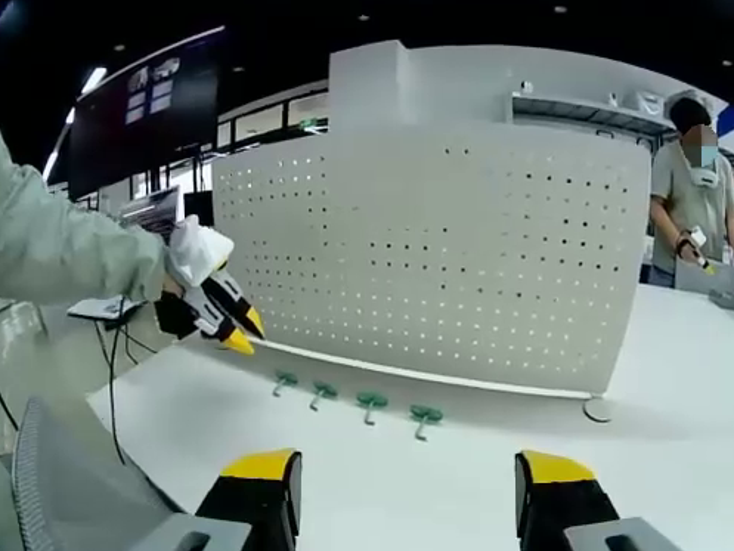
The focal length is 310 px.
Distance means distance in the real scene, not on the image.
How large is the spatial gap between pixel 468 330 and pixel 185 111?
0.787 m

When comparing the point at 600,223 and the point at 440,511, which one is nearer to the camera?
the point at 440,511

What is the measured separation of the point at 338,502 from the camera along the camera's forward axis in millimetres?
250

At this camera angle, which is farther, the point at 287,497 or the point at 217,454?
the point at 217,454

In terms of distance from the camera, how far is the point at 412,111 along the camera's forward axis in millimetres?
2686

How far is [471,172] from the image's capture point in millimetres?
355

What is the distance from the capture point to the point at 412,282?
0.427 meters

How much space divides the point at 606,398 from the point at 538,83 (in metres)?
2.881

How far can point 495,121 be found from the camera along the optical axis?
2410 millimetres

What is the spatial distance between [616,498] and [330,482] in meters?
0.317

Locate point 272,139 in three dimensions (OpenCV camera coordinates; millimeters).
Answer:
(-1374, -1945, 4027)

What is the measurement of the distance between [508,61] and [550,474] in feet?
10.460

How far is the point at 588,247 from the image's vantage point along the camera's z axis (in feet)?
1.031

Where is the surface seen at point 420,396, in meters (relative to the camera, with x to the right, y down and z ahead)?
(0.074, 0.172, 0.416)

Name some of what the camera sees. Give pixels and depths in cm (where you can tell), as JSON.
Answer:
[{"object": "small round disc", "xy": [597, 409], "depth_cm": 32.5}, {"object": "person", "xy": [688, 195]}, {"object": "pegboard", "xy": [460, 271], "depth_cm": 39.5}]

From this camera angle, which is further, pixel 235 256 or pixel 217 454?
pixel 235 256

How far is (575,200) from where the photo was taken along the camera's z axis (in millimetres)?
308

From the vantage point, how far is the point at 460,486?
25.7 centimetres
